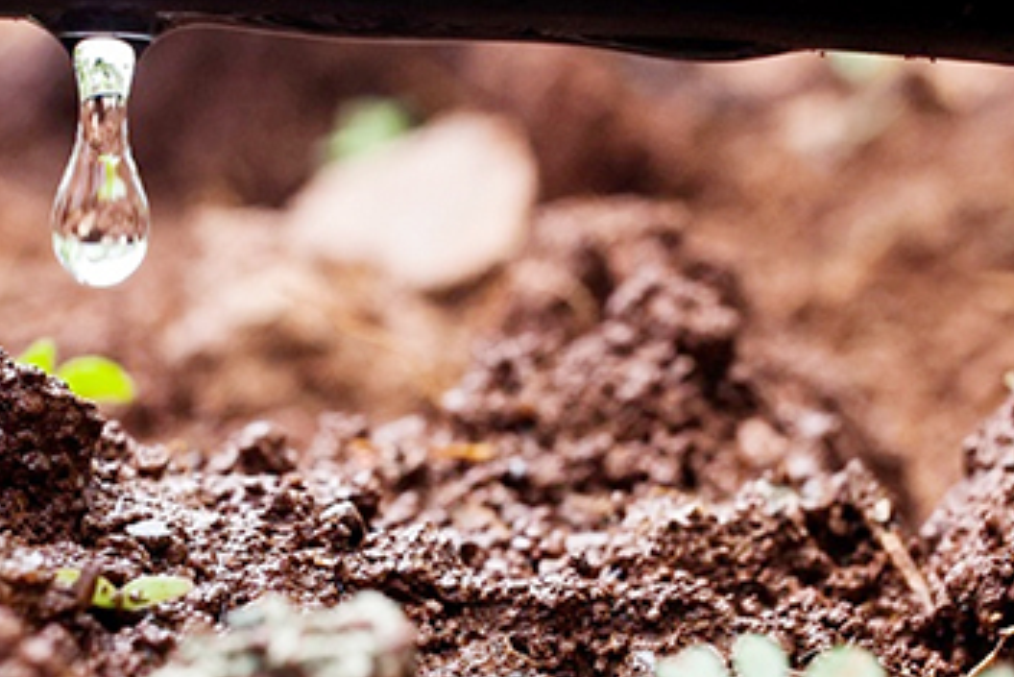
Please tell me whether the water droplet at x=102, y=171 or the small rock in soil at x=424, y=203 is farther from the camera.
The small rock in soil
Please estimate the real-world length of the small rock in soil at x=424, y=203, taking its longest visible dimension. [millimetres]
38mm
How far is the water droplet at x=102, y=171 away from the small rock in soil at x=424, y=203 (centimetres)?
18.6cm
